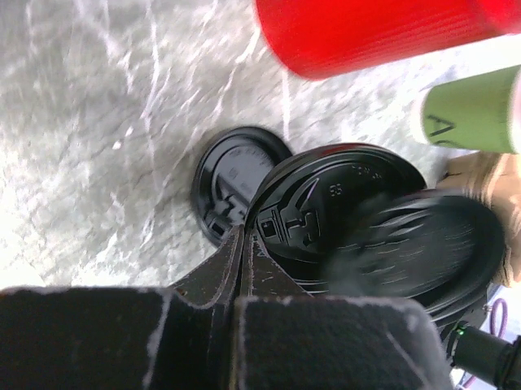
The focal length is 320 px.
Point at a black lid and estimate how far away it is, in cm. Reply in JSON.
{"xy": [239, 158], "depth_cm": 22.1}
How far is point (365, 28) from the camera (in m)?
0.18
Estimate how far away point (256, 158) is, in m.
0.23
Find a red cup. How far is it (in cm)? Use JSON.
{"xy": [322, 38], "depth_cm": 19.9}
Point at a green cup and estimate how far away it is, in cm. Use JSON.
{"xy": [473, 113], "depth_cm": 28.8}
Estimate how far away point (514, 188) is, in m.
0.38
